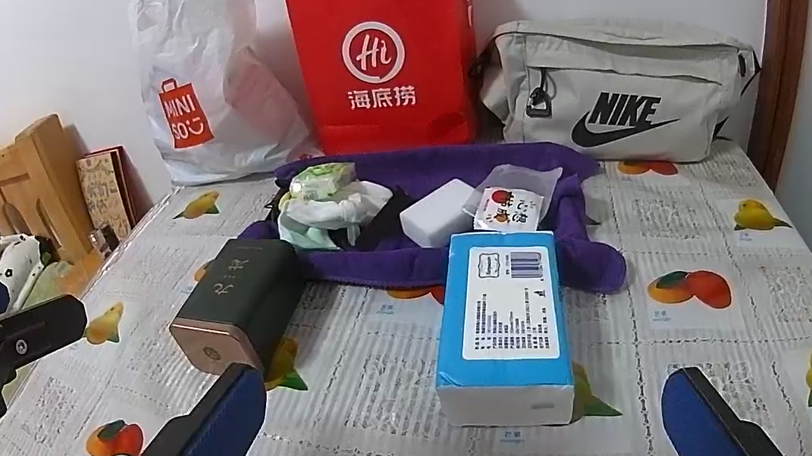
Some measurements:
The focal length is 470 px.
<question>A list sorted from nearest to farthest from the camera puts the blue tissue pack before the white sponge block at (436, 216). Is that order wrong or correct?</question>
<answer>correct</answer>
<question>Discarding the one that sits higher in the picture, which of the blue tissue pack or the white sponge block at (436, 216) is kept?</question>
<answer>the blue tissue pack</answer>
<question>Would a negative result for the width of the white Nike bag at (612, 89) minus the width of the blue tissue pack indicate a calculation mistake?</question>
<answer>yes</answer>
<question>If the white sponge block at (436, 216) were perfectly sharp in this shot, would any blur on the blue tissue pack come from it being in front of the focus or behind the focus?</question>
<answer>in front of the focus</answer>
